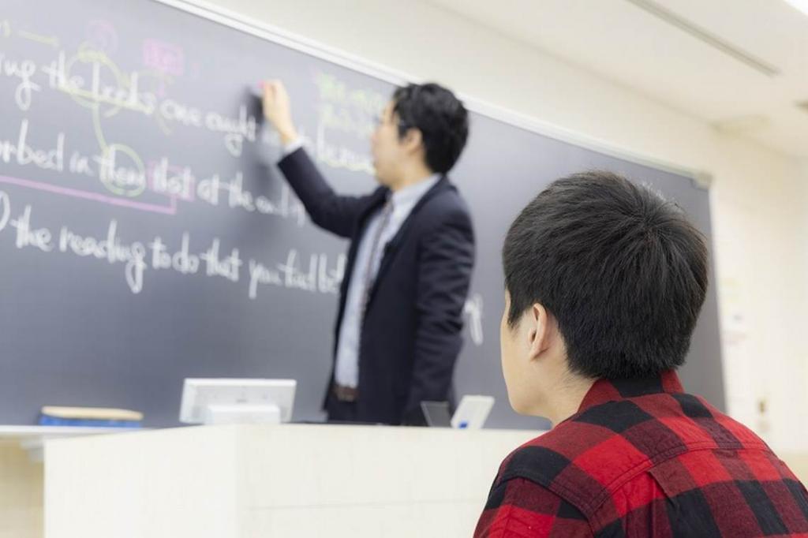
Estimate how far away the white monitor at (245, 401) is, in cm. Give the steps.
Edge pixels: (181, 401), (294, 401)
Actual span ≈ 22.9 cm
Span in pixels = 294 - 181 = 113 px
Focal length ≈ 960 px
Depth = focal length · actual span / span in pixels = 960 · 22.9 / 113 = 194.5 cm
